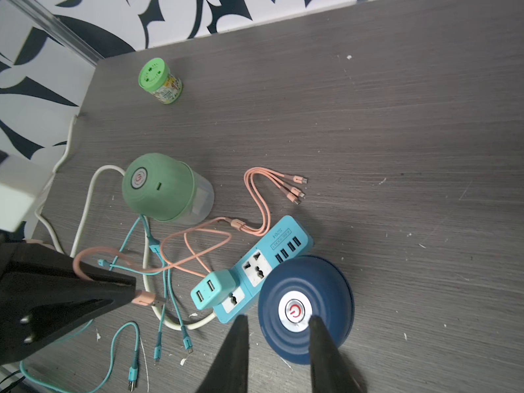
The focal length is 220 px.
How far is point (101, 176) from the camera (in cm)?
50.3
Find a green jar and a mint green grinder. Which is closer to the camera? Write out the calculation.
Green jar: at (158, 81), depth ≈ 44.0 cm
Mint green grinder: at (167, 193), depth ≈ 28.8 cm
Depths: 28.8 < 44.0
Answer: mint green grinder
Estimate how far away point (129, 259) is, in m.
0.41
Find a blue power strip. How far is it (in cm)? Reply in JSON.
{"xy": [288, 242], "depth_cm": 28.9}
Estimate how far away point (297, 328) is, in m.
0.18
